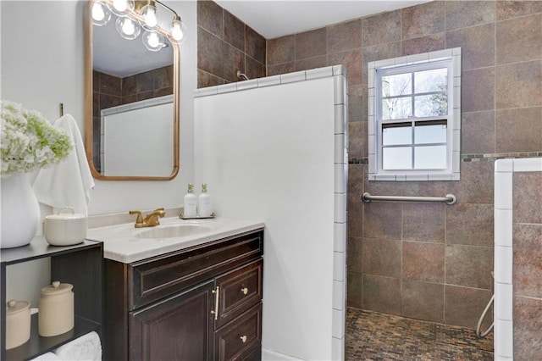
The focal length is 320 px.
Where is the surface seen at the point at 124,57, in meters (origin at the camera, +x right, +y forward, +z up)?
(-0.83, 1.83, 0.70)

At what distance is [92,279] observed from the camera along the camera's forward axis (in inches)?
47.9

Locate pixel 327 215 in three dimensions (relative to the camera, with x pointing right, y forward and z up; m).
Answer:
(0.31, 1.78, -0.19)

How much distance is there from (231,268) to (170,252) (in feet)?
1.40

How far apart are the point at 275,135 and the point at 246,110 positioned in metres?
0.26

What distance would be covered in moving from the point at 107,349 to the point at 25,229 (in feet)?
1.79

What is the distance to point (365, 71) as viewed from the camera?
2748mm

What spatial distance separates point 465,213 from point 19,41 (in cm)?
286

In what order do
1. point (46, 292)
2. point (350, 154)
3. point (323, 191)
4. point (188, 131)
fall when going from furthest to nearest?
point (350, 154)
point (188, 131)
point (323, 191)
point (46, 292)

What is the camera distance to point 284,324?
75.0 inches

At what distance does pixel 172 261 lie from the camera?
1338 mm

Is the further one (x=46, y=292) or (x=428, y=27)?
(x=428, y=27)

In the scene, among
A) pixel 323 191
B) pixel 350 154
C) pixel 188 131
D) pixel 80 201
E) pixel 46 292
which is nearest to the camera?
pixel 46 292

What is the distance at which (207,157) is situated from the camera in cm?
218

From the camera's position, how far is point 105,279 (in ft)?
4.09

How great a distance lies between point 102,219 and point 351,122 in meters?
2.06

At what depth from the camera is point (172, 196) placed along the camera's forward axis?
2.12 m

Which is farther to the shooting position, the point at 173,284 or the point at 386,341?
the point at 386,341

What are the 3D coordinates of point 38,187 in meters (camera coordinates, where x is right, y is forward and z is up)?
(-1.01, 1.41, -0.03)

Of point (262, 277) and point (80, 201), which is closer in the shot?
point (80, 201)

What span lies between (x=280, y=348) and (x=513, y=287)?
127cm

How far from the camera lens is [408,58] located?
2594mm

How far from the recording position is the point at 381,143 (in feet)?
9.09
